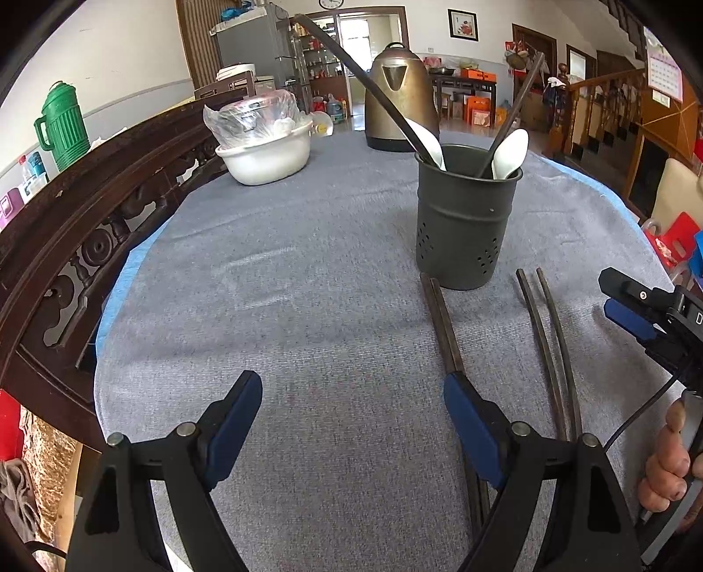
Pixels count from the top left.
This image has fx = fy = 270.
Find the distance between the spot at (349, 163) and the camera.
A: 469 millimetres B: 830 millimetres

A

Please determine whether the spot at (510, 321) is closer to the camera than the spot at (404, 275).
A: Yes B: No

A

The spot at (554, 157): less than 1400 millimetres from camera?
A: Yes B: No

B

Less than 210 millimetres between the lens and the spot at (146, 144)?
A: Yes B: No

B

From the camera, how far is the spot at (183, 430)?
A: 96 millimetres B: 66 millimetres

B

